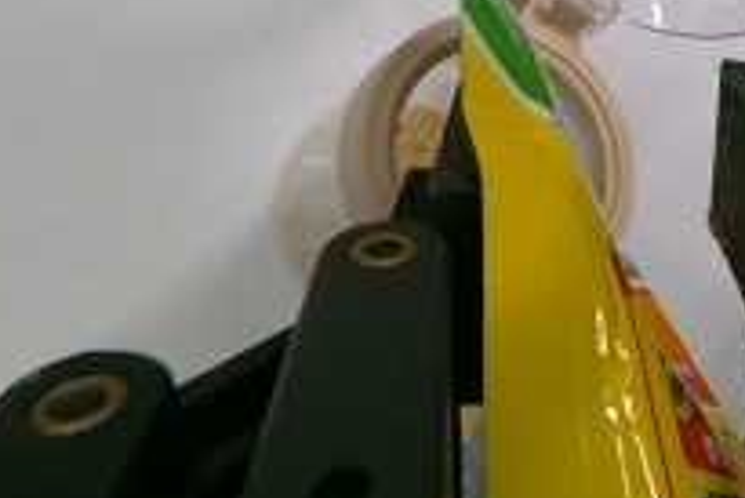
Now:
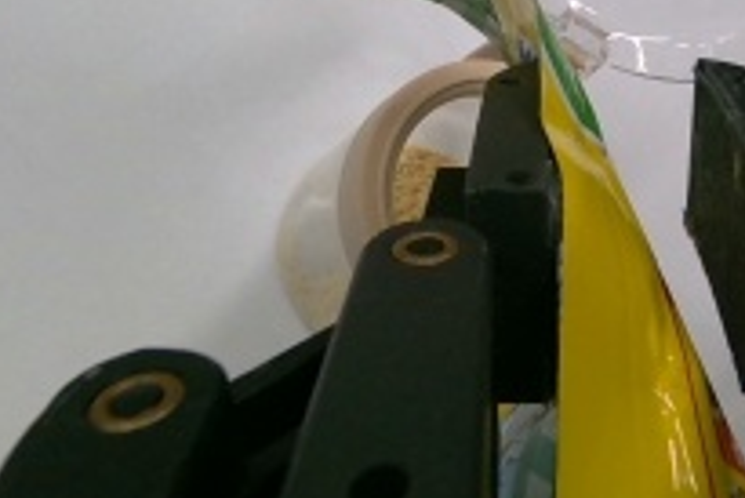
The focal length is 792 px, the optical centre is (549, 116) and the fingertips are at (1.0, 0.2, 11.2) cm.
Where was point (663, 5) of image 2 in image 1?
out of view
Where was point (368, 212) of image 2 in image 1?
[370, 173]
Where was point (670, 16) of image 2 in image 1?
out of view
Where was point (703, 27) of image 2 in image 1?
out of view
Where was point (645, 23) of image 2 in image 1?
out of view
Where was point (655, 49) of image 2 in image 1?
[672, 3]
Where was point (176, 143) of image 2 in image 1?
[171, 98]
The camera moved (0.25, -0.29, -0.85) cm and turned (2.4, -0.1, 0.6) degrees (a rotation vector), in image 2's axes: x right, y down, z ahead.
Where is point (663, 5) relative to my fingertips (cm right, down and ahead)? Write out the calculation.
Match in image 1: out of view, so can't triangulate
Depth ~ 21.5 cm
Right of the camera = (x - centre x) * depth / focal length = (663 - 549) * 21.5 / 792 = 3.1 cm
Down from the camera = (y - centre y) * depth / focal length = (5 - 116) * 21.5 / 792 = -3.0 cm
From the fingertips = (right, down, depth) - fingertips = (3.1, -3.0, 21.5) - (1.0, 0.2, 11.2) = (2.1, -3.2, 10.3) cm
Would closing now pinch that exact spot? no
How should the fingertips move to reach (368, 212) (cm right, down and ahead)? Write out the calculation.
Match in image 1: (370, 173)
Lens distortion: small
Without the rotation = (370, 173) rotated by (-2.4, 0.1, -0.6) degrees = (372, 208)
Shift in x = 372 - 368 = 4 px, too small to triangulate
Depth ~ 19.7 cm
Right of the camera = (x - centre x) * depth / focal length = (368 - 549) * 19.7 / 792 = -4.5 cm
Down from the camera = (y - centre y) * depth / focal length = (212 - 116) * 19.7 / 792 = 2.4 cm
From the fingertips = (right, down, depth) - fingertips = (-4.5, 2.4, 19.7) - (1.0, 0.2, 11.2) = (-5.5, 2.2, 8.5) cm
Would closing now pinch that exact spot? no
